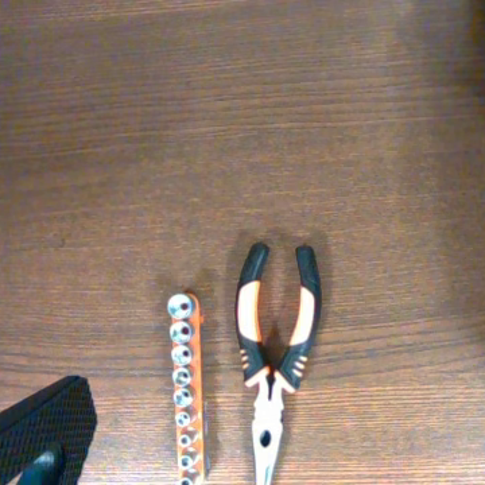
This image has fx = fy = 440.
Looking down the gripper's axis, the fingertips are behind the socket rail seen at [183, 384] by 134mm.
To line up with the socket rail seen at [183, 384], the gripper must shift left.
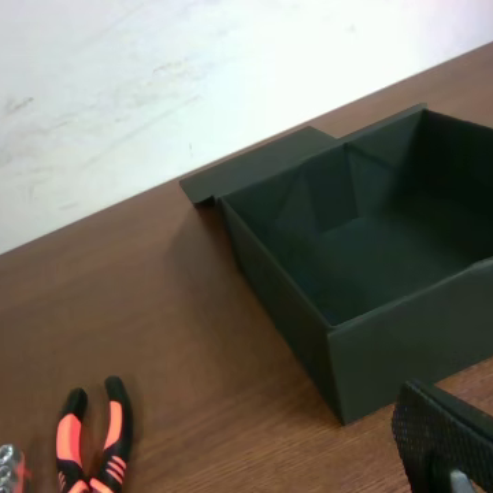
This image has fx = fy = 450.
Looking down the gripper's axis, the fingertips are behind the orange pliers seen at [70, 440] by 137mm.
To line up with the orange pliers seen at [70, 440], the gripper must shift left.
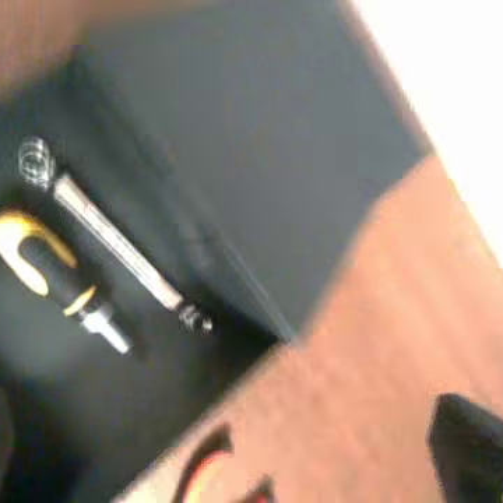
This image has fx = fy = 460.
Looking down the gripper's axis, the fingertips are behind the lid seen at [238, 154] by 203mm.
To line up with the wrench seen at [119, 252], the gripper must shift left.
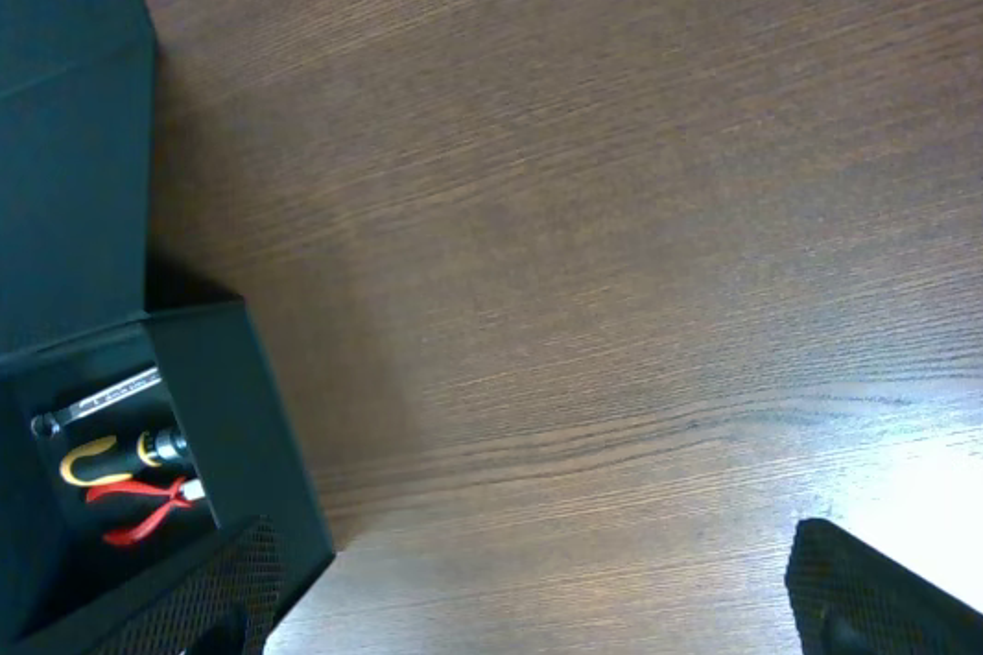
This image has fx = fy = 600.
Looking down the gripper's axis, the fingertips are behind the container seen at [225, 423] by 215mm.
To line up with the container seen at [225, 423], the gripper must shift left.
